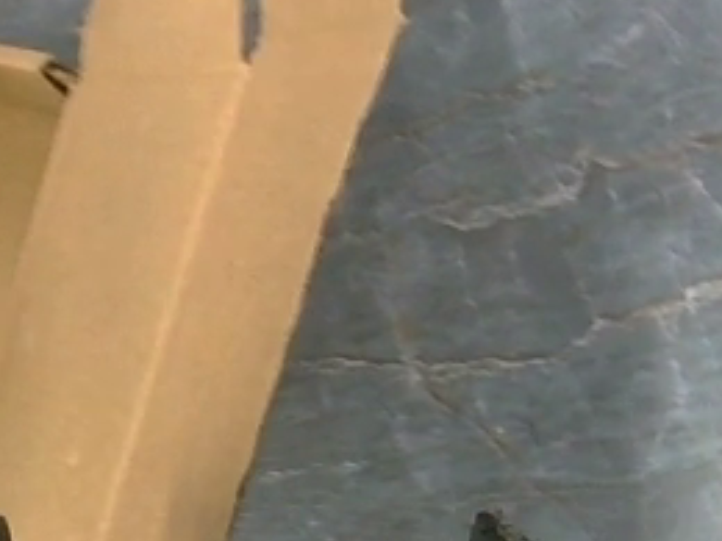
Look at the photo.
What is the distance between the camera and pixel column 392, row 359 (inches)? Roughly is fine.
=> 12
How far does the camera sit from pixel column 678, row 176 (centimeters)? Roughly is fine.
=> 29
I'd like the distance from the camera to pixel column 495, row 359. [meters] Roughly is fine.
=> 0.29
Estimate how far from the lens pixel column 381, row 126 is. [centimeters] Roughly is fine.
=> 31
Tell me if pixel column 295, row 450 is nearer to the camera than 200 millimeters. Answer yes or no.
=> No
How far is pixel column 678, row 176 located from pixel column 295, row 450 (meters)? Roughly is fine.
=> 0.12
